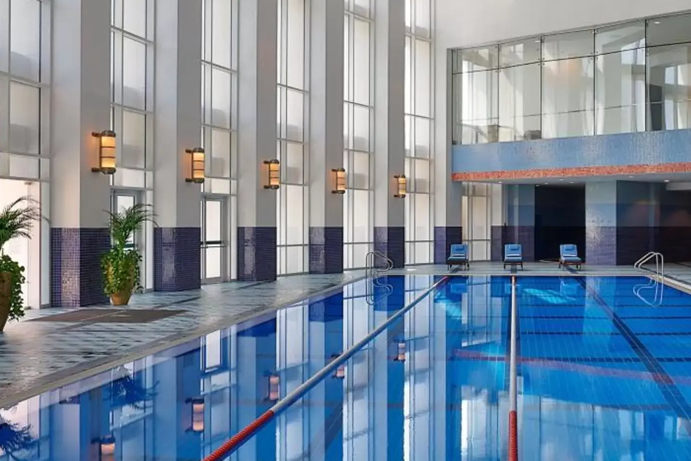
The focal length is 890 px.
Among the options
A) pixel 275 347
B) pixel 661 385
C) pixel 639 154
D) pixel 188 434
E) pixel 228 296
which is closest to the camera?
pixel 188 434

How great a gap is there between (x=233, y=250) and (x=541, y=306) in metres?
8.09

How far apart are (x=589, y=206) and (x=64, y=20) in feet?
60.7

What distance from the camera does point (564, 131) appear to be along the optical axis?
26594 millimetres

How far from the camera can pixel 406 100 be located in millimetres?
28955

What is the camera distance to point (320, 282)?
2078cm

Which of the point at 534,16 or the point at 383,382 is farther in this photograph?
the point at 534,16

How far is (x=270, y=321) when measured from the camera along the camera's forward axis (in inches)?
537

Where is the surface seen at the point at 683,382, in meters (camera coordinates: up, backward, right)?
(-1.48, -8.25, 3.27)

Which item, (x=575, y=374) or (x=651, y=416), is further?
(x=575, y=374)

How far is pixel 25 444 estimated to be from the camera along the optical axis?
6.58 meters

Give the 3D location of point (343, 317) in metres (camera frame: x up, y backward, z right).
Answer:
(-1.37, -14.36, 0.00)

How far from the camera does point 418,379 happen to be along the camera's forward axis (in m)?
8.87

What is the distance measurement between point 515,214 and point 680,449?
994 inches

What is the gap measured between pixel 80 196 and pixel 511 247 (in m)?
13.8

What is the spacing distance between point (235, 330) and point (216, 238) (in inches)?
333

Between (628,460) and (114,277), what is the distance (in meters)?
10.7

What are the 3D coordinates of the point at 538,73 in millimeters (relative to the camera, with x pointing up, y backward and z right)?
(4904, -27211, 6001)

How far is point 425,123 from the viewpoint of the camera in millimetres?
29091

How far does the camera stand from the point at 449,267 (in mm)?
26165

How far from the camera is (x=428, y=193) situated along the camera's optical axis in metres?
29.0

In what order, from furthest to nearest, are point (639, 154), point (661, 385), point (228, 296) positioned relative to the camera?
1. point (639, 154)
2. point (228, 296)
3. point (661, 385)
